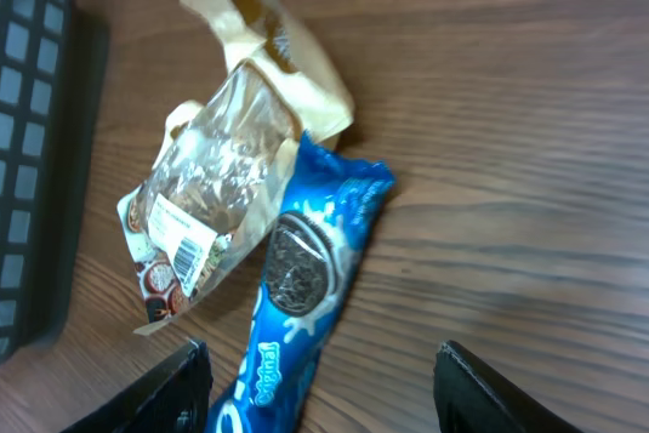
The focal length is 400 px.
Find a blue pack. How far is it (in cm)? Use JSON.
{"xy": [339, 187], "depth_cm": 18.1}
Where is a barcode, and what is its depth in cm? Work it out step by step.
Position in the image: (191, 252)
Endpoints: (181, 282), (192, 242)
Size in the image = √((192 - 181)² + (282 - 242)²) = 41 px
True size ≈ 2.3 cm
Distance = focal length · true size / size in the image = 400 · 2.3 / 41 = 22.4 cm
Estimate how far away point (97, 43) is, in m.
0.377
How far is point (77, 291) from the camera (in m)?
0.362
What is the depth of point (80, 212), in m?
0.372
